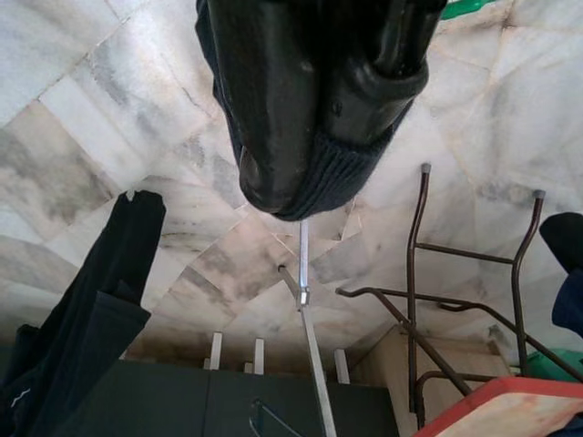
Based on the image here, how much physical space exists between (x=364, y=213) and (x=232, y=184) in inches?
16.13

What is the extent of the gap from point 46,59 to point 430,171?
98.9 cm

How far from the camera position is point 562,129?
3.263 feet

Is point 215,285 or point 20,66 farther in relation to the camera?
point 215,285

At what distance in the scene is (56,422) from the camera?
0.559 metres

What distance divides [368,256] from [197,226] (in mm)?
582

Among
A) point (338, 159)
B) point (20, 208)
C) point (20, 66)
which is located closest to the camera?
point (338, 159)

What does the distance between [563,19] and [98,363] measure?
3.883 feet

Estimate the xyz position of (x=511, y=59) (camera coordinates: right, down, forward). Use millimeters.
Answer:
(523, -392, 863)

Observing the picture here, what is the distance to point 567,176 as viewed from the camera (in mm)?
1100

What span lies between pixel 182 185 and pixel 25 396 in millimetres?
599

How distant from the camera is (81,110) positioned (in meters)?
0.876

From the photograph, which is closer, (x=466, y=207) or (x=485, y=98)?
(x=485, y=98)

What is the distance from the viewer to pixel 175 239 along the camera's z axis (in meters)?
1.184

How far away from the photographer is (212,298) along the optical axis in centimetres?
140.5

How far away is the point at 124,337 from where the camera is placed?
65.8 cm

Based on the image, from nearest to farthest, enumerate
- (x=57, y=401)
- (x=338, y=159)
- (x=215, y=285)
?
1. (x=338, y=159)
2. (x=57, y=401)
3. (x=215, y=285)

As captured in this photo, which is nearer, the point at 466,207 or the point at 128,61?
the point at 128,61

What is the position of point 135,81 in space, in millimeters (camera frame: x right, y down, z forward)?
(-359, -330, 840)

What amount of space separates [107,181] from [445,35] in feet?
3.066

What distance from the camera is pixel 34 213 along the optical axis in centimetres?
108.8

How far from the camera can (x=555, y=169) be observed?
1080mm

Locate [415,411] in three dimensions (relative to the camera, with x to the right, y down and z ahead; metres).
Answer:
(0.302, 0.452, 0.882)
